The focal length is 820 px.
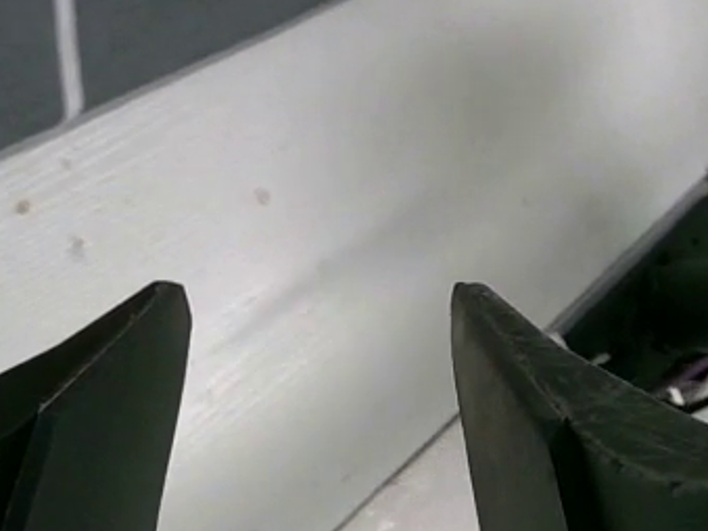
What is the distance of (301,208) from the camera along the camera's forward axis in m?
0.40

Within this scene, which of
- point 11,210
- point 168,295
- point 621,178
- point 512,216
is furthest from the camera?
point 621,178

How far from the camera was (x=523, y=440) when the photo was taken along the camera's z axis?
9.2 centimetres

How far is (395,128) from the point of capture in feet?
1.41

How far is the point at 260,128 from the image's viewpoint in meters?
0.38

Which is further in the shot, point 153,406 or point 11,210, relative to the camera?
point 11,210

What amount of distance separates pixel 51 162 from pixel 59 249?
36 mm

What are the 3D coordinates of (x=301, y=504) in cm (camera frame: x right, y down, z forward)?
(-2.5, 11.3, 39.7)

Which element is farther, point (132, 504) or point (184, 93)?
point (184, 93)

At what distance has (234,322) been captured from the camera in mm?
376

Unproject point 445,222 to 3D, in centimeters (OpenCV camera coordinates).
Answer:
(5.0, -2.4, 45.1)

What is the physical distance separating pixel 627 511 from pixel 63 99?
0.995ft

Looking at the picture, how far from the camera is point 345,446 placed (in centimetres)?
41.2

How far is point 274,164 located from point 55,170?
0.10 meters

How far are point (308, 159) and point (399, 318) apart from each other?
0.320 feet

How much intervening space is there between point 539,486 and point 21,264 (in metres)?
0.28

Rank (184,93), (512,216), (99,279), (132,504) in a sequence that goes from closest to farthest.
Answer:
(132,504)
(99,279)
(184,93)
(512,216)

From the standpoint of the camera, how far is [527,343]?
0.11 m

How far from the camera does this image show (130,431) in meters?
0.11

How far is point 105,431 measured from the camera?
102 mm

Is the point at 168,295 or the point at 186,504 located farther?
the point at 186,504

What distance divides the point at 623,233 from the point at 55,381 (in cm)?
49.8

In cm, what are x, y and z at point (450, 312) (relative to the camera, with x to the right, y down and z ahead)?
(5.2, 2.5, 45.3)
